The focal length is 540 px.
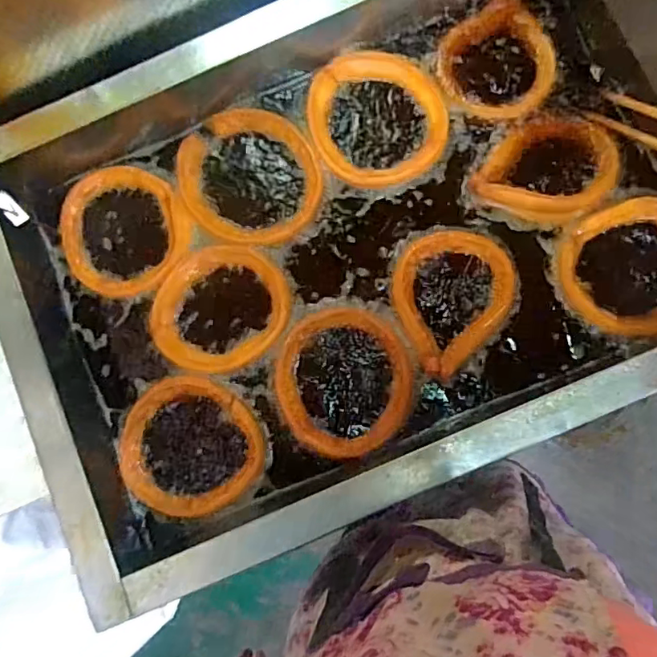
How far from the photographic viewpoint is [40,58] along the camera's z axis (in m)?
0.680

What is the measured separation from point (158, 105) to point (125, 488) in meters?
0.483

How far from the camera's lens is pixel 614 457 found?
1095 mm

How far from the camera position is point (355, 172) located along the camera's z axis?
0.682 m

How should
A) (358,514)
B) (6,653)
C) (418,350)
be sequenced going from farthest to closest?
(6,653), (418,350), (358,514)

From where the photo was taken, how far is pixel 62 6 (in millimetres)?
659

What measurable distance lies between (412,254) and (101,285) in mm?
400

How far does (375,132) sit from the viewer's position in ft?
2.259

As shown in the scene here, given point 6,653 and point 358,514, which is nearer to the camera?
point 358,514

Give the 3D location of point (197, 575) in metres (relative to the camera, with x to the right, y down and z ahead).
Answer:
(-0.135, 0.259, 0.576)

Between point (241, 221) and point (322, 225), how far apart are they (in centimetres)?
10.4

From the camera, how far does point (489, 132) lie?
66.6cm

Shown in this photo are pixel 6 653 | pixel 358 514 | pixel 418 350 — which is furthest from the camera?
pixel 6 653

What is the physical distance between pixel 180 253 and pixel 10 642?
2.249 feet

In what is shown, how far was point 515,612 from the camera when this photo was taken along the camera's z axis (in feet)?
0.844

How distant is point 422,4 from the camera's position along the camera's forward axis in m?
0.702

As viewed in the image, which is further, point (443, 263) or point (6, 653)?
point (6, 653)

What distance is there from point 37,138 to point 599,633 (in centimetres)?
75.0

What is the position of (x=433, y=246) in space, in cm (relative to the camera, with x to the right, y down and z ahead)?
(12.9, -9.9, 64.1)

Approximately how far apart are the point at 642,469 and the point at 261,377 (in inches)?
33.33

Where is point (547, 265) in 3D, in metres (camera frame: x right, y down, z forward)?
(0.264, -0.075, 0.625)

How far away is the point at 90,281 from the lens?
721 millimetres

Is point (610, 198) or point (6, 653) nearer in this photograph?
point (610, 198)
